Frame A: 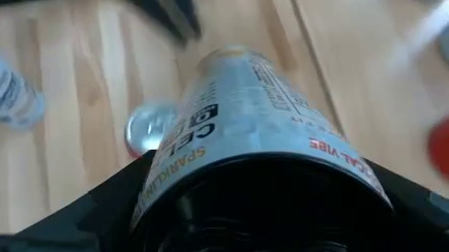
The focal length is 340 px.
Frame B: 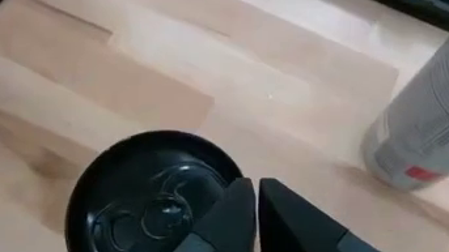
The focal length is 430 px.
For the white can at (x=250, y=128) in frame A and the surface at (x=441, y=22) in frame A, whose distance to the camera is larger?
The surface at (x=441, y=22) in frame A.

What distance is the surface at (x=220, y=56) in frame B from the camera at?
Roughly 32.1 centimeters.

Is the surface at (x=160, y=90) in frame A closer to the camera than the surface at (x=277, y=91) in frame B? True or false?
False.

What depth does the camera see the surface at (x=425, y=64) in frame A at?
Roughly 31.7 centimeters.

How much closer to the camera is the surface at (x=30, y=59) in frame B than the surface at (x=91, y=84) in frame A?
13.9 centimeters.

